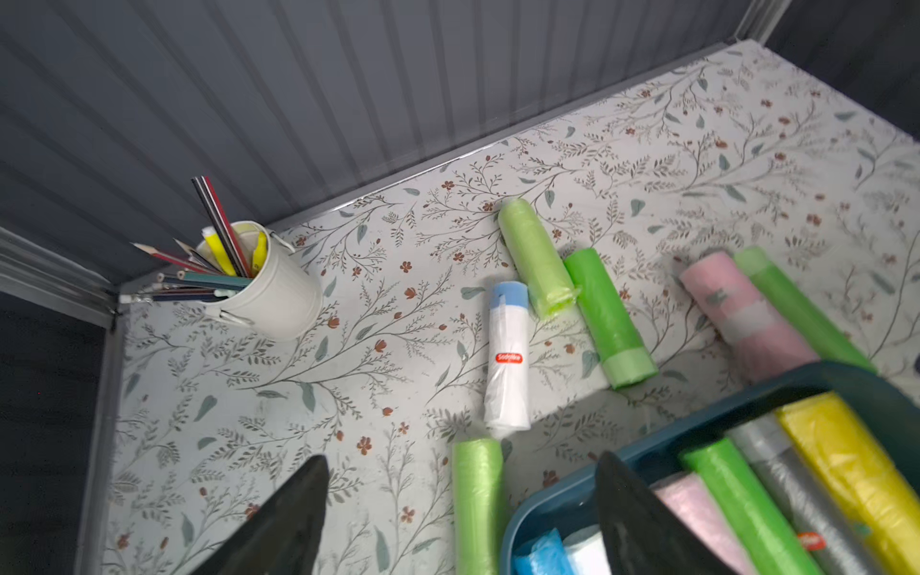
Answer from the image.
**Horizontally speaking, is the yellow roll at (x=835, y=442) between the green roll at (x=627, y=364) and the left edge of the image?**
No

**With x growing to the right, is centre_x minus the dark teal plastic storage box at (x=656, y=462)'s x less than zero?**
Yes

**Trading the positions of the green roll at (x=627, y=364) and the yellow roll at (x=835, y=442), which of them, the yellow roll at (x=835, y=442) or the green roll at (x=627, y=364), moves to the right?**
The green roll

